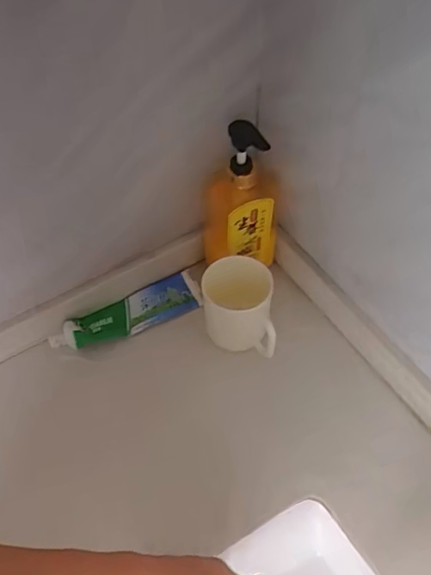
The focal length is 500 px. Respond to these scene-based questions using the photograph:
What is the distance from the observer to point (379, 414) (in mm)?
562

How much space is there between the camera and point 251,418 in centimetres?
59.0

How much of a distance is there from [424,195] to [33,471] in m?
0.51

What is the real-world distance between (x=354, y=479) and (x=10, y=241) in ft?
1.47

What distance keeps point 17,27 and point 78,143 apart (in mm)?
149

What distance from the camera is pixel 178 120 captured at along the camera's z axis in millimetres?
541

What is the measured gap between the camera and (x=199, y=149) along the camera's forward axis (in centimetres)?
58.5

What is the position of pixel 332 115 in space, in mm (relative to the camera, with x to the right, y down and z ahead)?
(110, -161, 484)

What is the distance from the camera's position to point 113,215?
57.3 cm

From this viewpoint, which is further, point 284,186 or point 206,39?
point 284,186

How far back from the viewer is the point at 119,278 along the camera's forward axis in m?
0.63

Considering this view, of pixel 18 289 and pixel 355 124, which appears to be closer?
pixel 355 124

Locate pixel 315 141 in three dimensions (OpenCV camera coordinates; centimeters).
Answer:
(9.9, -14.4, 51.1)

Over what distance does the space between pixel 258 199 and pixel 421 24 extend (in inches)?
9.16

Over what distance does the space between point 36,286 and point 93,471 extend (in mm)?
229

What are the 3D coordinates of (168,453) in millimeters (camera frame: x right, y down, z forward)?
(-57, 199, 585)

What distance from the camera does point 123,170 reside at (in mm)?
547

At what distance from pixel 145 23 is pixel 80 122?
10.0 cm

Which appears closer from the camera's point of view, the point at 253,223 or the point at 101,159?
the point at 101,159

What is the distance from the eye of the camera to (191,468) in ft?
1.90

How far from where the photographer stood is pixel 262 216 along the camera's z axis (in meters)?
0.60
